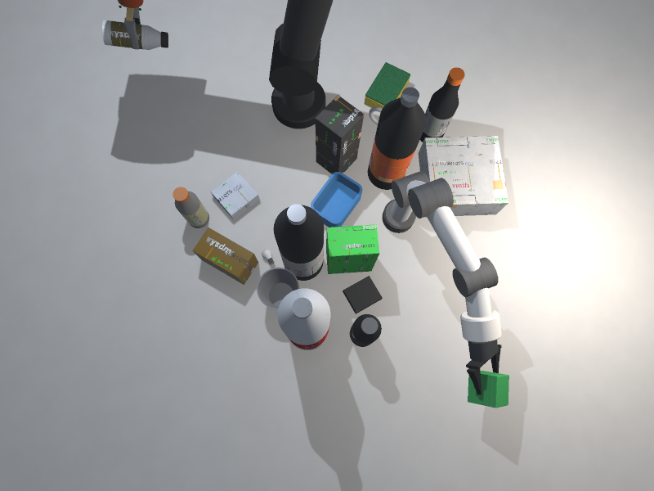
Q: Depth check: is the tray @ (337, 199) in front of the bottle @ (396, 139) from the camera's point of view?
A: no
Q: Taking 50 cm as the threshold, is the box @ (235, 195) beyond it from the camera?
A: yes
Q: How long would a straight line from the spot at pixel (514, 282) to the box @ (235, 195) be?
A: About 65.1 cm apart.
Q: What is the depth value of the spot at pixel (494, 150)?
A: The camera is 102.9 cm from the spot at pixel (494, 150).
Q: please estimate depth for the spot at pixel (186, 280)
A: 101.6 cm from the camera.
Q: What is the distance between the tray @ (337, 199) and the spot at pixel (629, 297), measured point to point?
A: 67.9 cm
